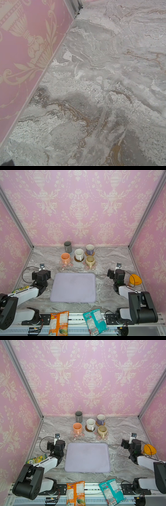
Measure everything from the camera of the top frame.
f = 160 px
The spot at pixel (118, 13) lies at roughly 369 mm from the camera.
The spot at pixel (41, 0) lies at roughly 418 mm from the camera.
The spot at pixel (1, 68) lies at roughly 341 mm from the camera.
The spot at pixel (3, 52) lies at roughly 344 mm from the camera.
